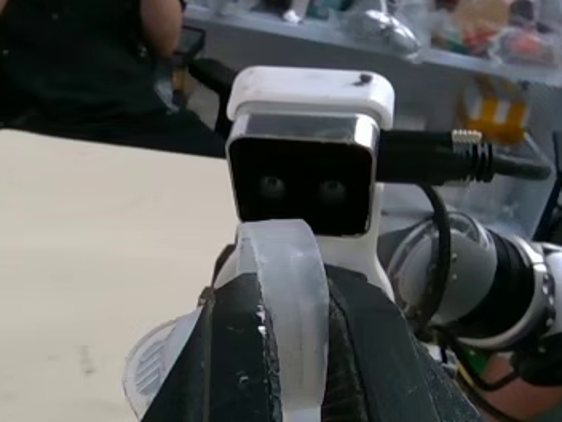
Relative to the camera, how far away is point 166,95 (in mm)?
1072

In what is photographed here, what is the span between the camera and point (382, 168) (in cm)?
17.4

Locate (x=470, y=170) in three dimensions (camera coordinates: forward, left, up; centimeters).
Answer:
(17.5, -5.1, 1.1)

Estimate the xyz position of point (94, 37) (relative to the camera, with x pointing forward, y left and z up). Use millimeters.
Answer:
(990, 296, 275)

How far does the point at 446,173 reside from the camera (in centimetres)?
17.5

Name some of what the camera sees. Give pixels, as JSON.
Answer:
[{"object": "seated person", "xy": [61, 3]}]

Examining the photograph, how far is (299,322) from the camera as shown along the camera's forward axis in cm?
9.0

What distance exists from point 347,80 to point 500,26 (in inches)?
54.65

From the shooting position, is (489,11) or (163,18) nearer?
(163,18)

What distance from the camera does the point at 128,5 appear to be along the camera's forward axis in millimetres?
1012

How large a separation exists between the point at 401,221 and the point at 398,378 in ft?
0.728

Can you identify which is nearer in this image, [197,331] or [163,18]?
[197,331]

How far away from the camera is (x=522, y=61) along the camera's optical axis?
1.466m

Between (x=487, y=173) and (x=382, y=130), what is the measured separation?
31mm

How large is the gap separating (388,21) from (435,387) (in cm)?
140.9

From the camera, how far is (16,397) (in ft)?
1.129

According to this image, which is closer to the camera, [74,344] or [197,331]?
[197,331]

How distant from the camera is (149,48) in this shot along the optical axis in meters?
1.067
